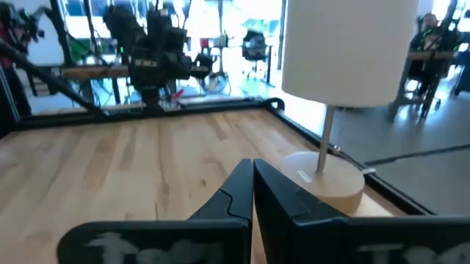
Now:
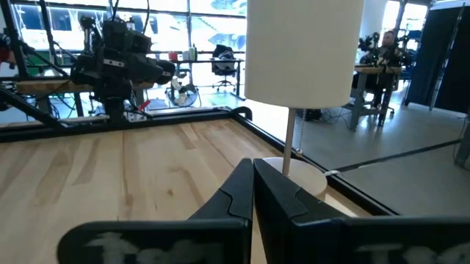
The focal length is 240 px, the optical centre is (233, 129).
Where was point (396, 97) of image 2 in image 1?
[445, 85]
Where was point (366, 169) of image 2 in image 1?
[404, 162]
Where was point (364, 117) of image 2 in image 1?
[404, 107]
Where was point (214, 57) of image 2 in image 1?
[244, 43]
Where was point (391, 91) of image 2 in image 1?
[439, 78]
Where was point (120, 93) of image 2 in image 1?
[155, 82]
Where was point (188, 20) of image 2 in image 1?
[219, 4]
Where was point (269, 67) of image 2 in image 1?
[310, 63]
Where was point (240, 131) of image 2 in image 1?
[272, 122]
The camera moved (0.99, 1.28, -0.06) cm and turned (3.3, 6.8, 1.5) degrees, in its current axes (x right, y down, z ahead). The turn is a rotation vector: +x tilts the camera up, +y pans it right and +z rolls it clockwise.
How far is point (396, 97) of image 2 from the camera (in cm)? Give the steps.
Same point in image 1: (445, 85)
Lens distortion: small
With the camera's turn undone = (445, 85) rotated by (-3.3, -6.8, -1.5) degrees = (396, 98)
Parallax in y = 98 - 97 = 1 px, too small to triangulate
Depth ~ 450.8 cm
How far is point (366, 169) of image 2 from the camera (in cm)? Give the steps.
Same point in image 1: (404, 162)
Lens distortion: small
With the camera's turn undone = (404, 162) rotated by (-3.3, -6.8, -1.5) degrees = (366, 169)
Parallax in x = 366 - 366 = 0 px, too small to triangulate
Depth ~ 223.0 cm
